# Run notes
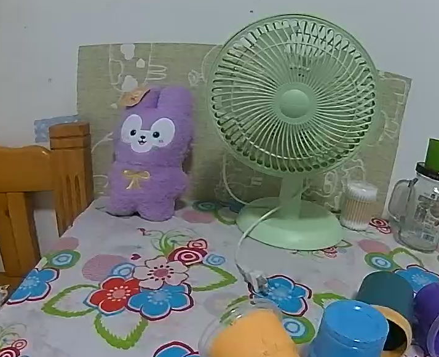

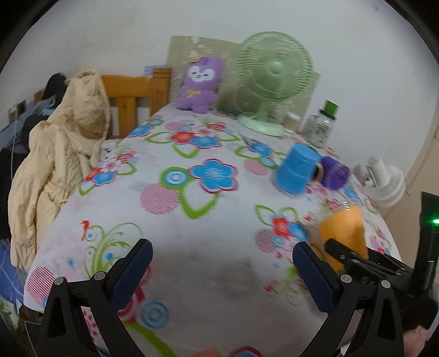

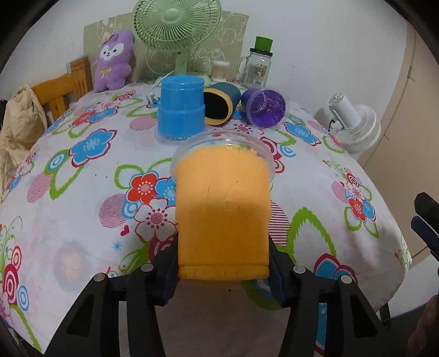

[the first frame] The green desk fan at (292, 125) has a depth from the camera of 45.5 cm.
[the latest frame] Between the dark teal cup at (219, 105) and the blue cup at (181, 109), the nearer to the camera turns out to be the blue cup.
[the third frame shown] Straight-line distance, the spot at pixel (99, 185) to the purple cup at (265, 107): 30.2 cm.
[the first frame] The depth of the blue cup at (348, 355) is 24.1 cm.
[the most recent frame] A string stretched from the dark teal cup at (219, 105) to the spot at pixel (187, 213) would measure 22.0 cm.
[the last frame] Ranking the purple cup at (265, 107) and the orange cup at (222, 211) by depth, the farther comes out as the purple cup.
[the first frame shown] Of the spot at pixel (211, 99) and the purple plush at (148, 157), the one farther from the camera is the purple plush at (148, 157).
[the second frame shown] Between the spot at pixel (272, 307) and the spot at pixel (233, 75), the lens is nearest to the spot at pixel (272, 307).
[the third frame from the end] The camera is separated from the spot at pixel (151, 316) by 37.4 cm.
